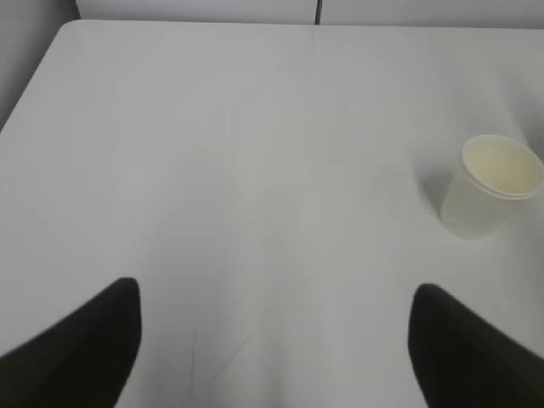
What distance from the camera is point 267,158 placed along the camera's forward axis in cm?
47.2

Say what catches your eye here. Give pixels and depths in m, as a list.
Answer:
- pale yellowish paper cup [490, 188]: 0.350 m

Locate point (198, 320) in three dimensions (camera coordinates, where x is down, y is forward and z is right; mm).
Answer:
(108, 349, -61)

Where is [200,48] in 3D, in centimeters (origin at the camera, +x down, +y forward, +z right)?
(-20.6, 61.4, -10.5)

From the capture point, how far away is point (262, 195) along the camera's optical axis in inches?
17.18

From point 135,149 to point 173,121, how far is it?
61mm

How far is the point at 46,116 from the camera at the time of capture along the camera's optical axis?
508mm

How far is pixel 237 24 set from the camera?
2.168 feet

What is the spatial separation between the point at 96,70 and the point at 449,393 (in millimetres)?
588

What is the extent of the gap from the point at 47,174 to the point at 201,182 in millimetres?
162

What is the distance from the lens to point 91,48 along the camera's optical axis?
605 millimetres

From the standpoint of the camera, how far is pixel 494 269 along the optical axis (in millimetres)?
388

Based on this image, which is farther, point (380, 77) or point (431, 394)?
point (380, 77)

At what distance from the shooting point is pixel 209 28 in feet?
2.139

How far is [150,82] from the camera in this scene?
558 mm

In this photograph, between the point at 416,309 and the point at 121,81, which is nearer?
the point at 416,309

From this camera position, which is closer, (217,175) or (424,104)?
(217,175)

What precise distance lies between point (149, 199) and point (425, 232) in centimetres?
27.9
